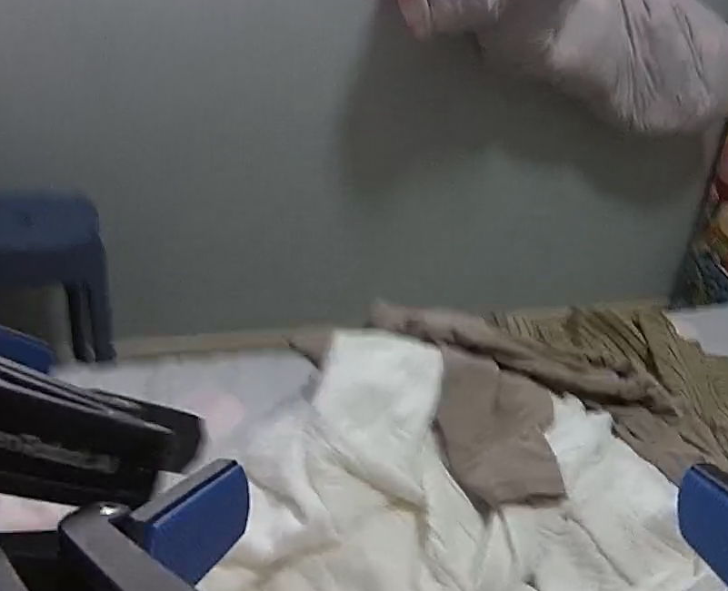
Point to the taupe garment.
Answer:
[569, 366]

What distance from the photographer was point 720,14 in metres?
1.667

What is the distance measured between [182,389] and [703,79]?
1506 millimetres

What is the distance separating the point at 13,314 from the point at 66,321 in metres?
0.116

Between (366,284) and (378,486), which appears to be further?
(366,284)

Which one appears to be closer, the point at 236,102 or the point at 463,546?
the point at 463,546

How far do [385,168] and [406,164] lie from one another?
4.9cm

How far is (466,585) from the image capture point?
0.336 metres

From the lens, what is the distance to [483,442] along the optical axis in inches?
17.03

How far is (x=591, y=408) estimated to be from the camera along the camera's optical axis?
49.8 cm

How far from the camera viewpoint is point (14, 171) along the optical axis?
1.142 meters

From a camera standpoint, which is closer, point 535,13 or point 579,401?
point 579,401

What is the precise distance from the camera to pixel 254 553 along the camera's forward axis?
0.354 meters

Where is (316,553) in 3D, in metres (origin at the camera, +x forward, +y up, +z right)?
(0.353, -0.138, -0.028)

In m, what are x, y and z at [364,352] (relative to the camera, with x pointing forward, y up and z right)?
(0.463, -0.038, 0.000)

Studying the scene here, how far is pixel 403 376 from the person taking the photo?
1.472ft

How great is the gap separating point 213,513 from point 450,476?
0.985 feet

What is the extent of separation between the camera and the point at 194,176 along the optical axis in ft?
4.276
